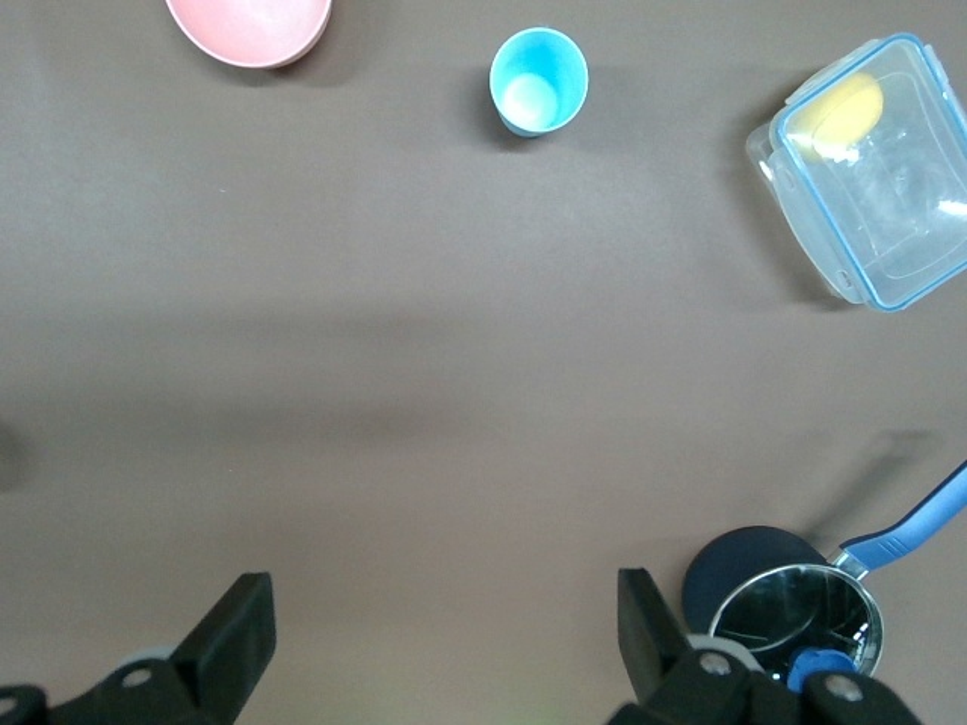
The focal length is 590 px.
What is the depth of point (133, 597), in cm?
62.3
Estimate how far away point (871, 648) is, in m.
0.570
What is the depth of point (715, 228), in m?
0.554
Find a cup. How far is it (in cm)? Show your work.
Pixel: (538, 68)
Edges: (515, 34), (561, 126)
Size in the image = sqrt((561 - 515)^2 + (126 - 34)^2) = 103 px
Real size ≈ 8.2 cm
Depth = focal length * real size / size in the image = 590 * 8.2 / 103 = 47.0 cm
